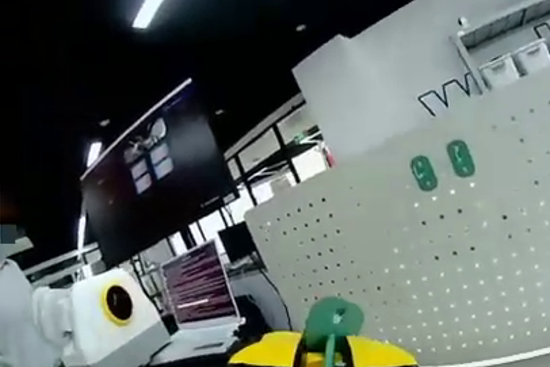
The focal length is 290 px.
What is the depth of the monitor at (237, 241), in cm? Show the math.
Actual size ≈ 35.1 cm
Edges: (231, 227), (244, 258)
Size in the image = √((244 - 231)² + (258 - 227)²) = 34 px
Distance from the camera = focal length · actual size / size in the image = 290 · 35.1 / 34 = 299.4 cm
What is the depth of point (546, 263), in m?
0.265
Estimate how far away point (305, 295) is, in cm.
50.4
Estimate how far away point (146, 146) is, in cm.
69.3
